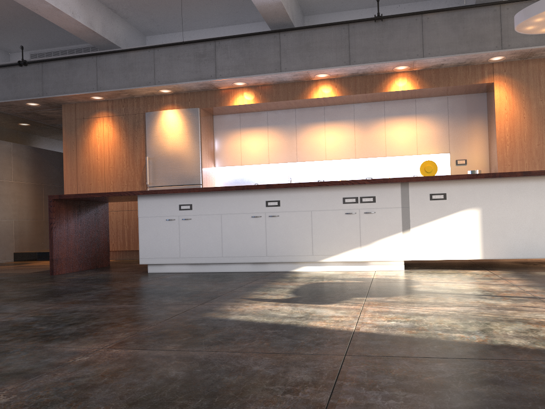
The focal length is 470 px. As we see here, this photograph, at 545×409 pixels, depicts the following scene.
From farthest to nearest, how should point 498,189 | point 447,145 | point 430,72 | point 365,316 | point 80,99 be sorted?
point 80,99
point 447,145
point 430,72
point 498,189
point 365,316

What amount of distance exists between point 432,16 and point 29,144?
25.1 feet

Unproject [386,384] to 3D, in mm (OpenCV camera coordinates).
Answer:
(307, 557, 1546)

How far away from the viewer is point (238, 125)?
8084 mm

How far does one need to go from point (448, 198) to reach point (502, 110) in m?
2.66

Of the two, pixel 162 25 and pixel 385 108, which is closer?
pixel 385 108

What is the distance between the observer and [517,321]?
94.2 inches

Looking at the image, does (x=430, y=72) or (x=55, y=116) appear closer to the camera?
(x=430, y=72)

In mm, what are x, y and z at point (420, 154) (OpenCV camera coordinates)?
(2022, -957, 7441)

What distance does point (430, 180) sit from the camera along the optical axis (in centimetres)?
473

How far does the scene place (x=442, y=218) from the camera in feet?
15.8

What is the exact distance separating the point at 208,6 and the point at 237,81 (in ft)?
4.39

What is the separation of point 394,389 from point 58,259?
5.28 m

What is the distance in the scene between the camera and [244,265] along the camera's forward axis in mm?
5321

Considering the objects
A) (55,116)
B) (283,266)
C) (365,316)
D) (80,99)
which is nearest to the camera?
(365,316)

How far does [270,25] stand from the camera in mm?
6981

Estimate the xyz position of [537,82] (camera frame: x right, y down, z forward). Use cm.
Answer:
(341, -184, 658)

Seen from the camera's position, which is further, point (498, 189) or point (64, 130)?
point (64, 130)

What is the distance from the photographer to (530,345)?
196 centimetres

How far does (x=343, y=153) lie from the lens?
770 cm

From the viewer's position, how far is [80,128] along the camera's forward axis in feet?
26.6

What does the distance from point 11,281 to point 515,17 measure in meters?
6.24

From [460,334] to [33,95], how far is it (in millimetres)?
7918
